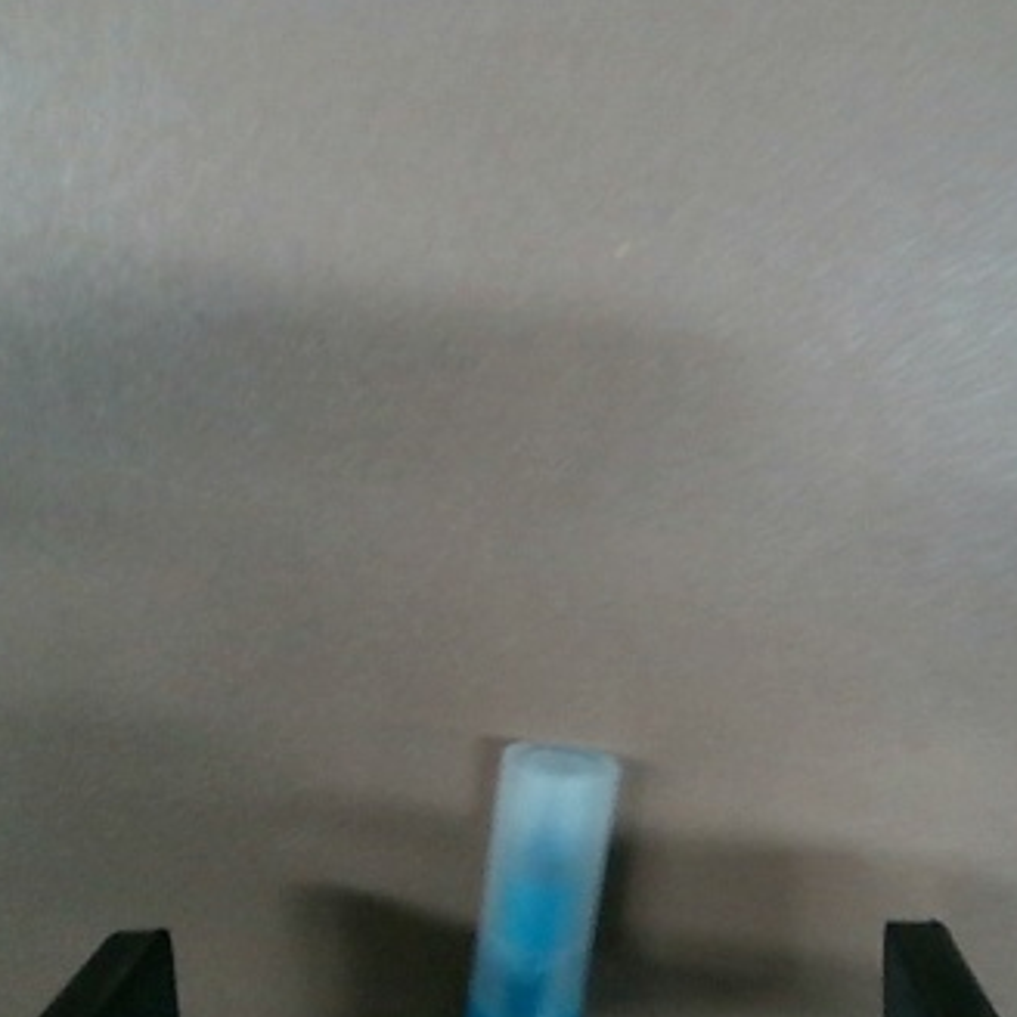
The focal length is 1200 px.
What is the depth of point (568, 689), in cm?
16.4
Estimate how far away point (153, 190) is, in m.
0.158
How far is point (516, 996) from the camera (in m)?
0.158
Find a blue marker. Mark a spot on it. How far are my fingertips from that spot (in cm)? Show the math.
Where the fingertips would meet: pixel (532, 947), depth ≈ 16.4 cm
Blue marker: pixel (559, 792), depth ≈ 16.0 cm
Ahead = object depth - fingertip depth = 16.0 - 16.4 = -0.4 cm
Right of the fingertips ≈ 0.4 cm
Down from the fingertips ≈ -2.2 cm
Distance = sqrt(ahead^2 + right^2 + down^2) = sqrt((-0.4)^2 + 0.4^2 + (-2.2)^2) = 2.3 cm
